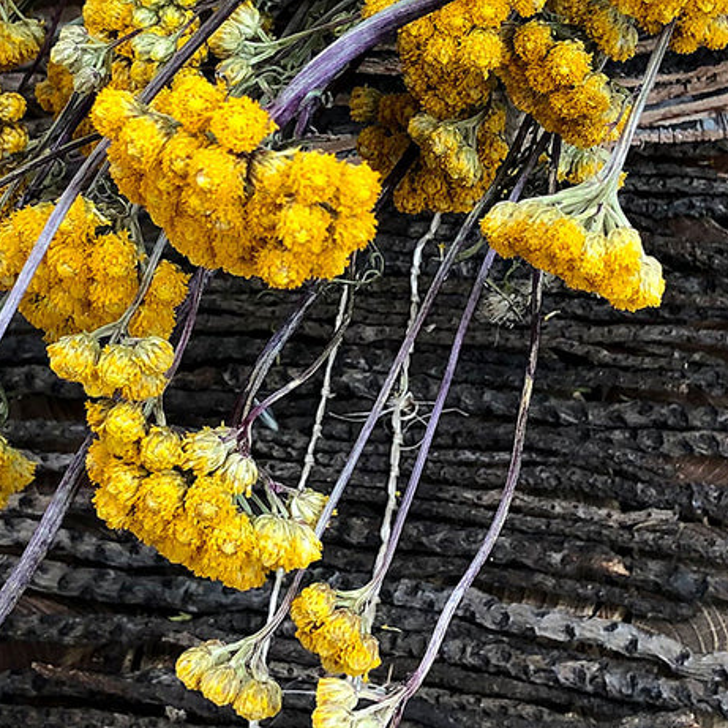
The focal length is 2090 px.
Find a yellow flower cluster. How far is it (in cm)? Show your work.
Location: (234, 185)
Endpoints: (93, 109), (360, 248)
Size in pixels = √((360 − 93)² + (248 − 109)²) = 301 px
True size ≈ 3.7 cm
Distance = focal length × true size / size in pixels = 2090 × 3.7 / 301 = 25.7 cm
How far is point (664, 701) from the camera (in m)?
0.318
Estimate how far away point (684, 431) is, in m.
0.339
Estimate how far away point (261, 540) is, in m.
0.263
